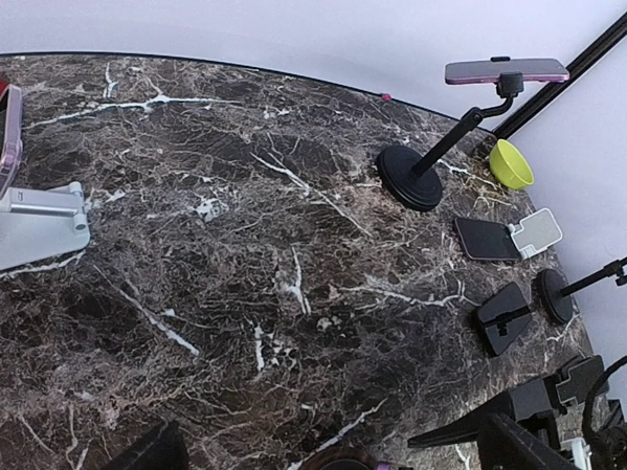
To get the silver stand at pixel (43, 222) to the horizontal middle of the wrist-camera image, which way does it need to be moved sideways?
right
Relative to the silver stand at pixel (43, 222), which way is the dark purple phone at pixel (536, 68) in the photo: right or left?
right
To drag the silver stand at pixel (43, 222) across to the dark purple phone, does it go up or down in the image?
up
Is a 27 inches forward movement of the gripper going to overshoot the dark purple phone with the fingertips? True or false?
true
